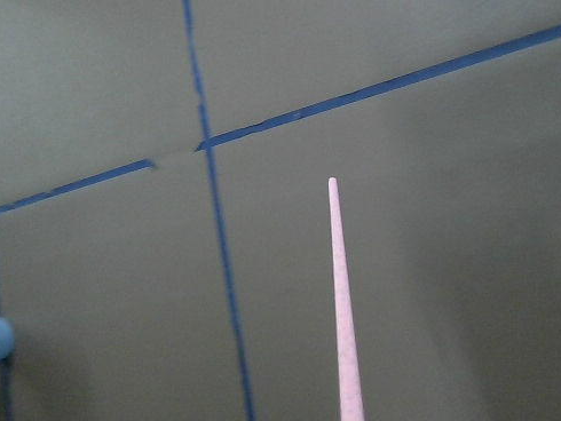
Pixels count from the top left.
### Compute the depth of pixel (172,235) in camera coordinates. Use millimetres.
about 595 mm

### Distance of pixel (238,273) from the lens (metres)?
about 0.551 m

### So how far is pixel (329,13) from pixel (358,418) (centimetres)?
about 44.0 cm

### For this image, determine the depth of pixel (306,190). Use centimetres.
about 51.6 cm

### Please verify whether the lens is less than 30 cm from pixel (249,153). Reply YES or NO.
NO

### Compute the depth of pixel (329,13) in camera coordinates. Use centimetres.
about 51.1 cm

